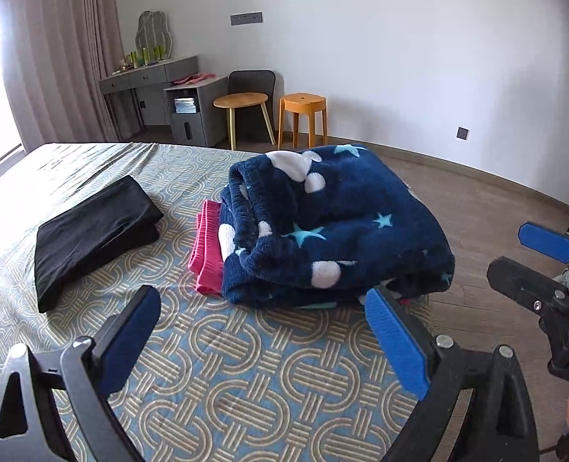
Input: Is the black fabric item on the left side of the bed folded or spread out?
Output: The black fabric item is folded.
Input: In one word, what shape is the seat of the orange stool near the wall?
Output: Round
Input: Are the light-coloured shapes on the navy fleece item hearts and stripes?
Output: No, the shapes on the navy fleece item are stars and rounded spots.
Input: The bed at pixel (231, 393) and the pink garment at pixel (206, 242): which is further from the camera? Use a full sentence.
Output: Out of the bed at pixel (231, 393) and the pink garment at pixel (206, 242), the one further from the camera is the pink garment.
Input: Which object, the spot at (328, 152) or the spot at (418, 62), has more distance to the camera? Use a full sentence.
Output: Of the spot at (328, 152) and the spot at (418, 62), the one farther from the camera is the spot at (418, 62).
